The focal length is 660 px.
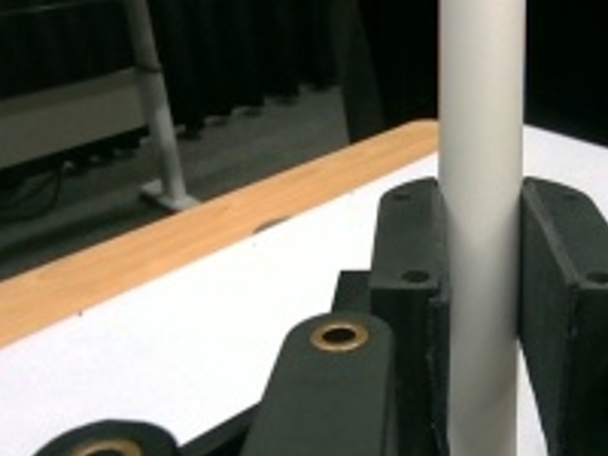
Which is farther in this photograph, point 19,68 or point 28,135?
point 19,68

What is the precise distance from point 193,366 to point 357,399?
0.278m

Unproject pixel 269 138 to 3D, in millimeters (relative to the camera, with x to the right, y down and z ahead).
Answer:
(-108, -309, 2385)

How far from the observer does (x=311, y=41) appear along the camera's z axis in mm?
2695

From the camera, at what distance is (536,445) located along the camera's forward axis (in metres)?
0.261

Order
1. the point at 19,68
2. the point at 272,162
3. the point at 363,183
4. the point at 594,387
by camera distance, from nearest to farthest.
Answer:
the point at 594,387
the point at 363,183
the point at 19,68
the point at 272,162

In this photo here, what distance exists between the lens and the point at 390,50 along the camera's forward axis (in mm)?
1305

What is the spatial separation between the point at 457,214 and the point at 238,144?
228.6 centimetres

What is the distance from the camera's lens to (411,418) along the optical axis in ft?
0.260

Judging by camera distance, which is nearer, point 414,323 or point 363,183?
point 414,323

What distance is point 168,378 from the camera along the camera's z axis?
0.326m

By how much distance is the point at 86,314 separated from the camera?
378 millimetres

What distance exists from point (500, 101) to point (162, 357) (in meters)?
0.281

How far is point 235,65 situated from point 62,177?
28.44 inches

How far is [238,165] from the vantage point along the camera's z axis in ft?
7.140

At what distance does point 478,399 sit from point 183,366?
0.255 metres

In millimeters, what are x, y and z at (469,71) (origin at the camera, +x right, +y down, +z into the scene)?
(23, -22, 89)

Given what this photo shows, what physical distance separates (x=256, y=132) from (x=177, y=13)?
1.480ft

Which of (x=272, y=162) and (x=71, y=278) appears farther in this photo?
(x=272, y=162)

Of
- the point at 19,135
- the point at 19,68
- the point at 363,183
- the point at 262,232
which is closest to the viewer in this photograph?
the point at 262,232

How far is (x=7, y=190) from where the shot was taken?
2.190m

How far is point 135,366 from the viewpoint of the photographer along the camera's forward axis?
1.105 ft

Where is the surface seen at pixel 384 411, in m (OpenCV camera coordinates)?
(0.008, 0.018, 0.063)
